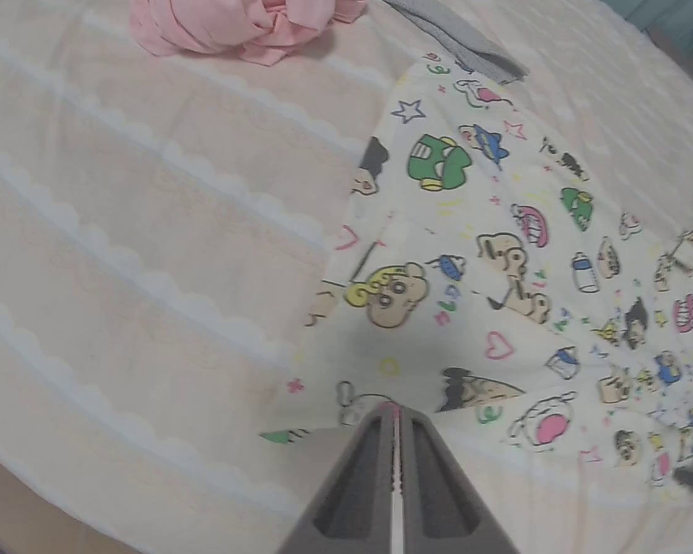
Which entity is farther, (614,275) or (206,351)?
(614,275)

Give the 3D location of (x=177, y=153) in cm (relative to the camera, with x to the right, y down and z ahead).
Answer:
(-12.0, -8.2, 20.4)

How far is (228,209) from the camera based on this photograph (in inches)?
7.98

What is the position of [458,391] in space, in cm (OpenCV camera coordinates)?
(6.2, 6.7, 17.3)

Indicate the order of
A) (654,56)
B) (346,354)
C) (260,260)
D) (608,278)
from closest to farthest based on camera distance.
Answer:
(346,354) < (260,260) < (608,278) < (654,56)

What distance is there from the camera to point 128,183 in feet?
0.628

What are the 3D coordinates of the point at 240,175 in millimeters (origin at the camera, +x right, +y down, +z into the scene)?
(-74, -67, 211)

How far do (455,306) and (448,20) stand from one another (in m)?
0.340

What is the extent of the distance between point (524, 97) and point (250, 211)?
32.6 centimetres

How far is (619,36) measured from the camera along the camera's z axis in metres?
0.513

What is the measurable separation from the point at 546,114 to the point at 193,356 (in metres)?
0.414

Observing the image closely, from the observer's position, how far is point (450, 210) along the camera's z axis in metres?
0.217

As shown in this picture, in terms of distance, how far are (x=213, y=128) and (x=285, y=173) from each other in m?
0.065

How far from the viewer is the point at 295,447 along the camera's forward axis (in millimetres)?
175

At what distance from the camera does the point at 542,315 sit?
210mm

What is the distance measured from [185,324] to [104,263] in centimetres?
6.5

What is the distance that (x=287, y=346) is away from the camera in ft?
0.609

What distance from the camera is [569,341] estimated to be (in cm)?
20.6

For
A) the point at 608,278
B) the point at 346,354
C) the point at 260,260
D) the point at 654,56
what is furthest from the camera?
the point at 654,56

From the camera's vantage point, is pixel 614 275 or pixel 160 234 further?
pixel 614 275

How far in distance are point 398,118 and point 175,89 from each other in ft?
0.589

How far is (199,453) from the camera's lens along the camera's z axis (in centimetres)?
16.4

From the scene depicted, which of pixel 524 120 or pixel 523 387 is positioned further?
pixel 524 120
